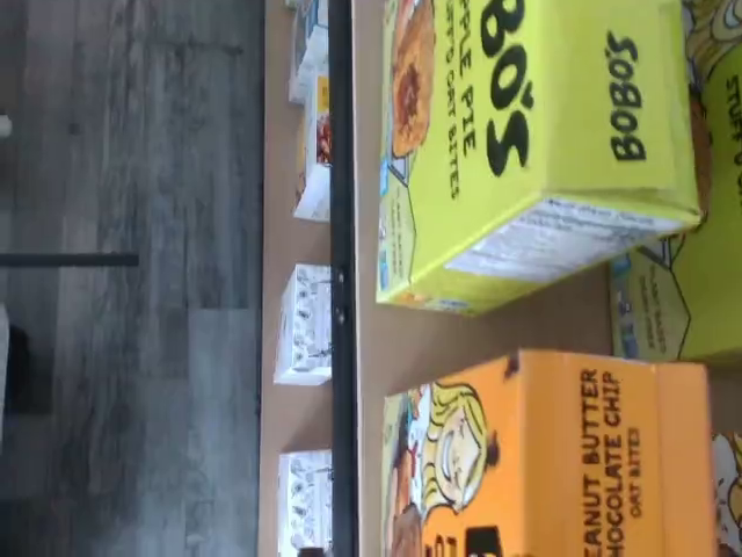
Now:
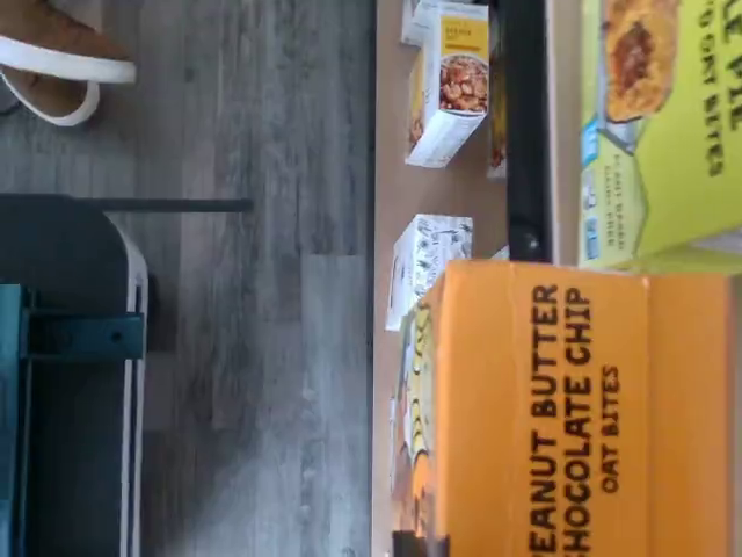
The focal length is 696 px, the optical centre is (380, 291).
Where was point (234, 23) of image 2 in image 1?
[122, 79]
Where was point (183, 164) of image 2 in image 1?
[64, 217]
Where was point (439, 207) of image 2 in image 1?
[323, 258]
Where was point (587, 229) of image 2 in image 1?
[381, 260]
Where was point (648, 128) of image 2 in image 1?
[416, 161]
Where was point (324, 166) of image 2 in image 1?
[213, 220]
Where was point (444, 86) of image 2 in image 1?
[321, 141]
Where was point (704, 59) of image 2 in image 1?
[448, 93]
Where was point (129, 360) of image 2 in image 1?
out of view
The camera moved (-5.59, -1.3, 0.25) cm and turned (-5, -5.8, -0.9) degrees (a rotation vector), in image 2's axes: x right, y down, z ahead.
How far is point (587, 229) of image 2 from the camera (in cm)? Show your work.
Match in image 1: (381, 260)
Lens distortion: small
Without the rotation = (381, 260) rotated by (5, 5.8, 0.9) degrees = (453, 199)
Disparity in x = 453 - 587 = -134 px
Pixels from centre = 453 - 380 = 73 px
Depth = (focal length * move right - pixels from centre * move ahead) / disparity = (696 * (-5.59) - 73 * 0.25) / (-134) = (-3890.64 - 18.25) / (-134) = -3908.89 / (-134) = 29.2 cm
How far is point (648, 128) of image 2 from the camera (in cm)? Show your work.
Match in image 1: (416, 161)
Lens distortion: small
Without the rotation = (416, 161) rotated by (5, 5.8, 0.9) degrees = (491, 96)
Disparity in x = 491 - 648 = -157 px
Pixels from centre = 491 - 380 = 111 px
Depth = (focal length * move right - pixels from centre * move ahead) / disparity = (696 * (-5.59) - 111 * 0.25) / (-157) = (-3890.64 - 27.75) / (-157) = -3918.39 / (-157) = 25.0 cm
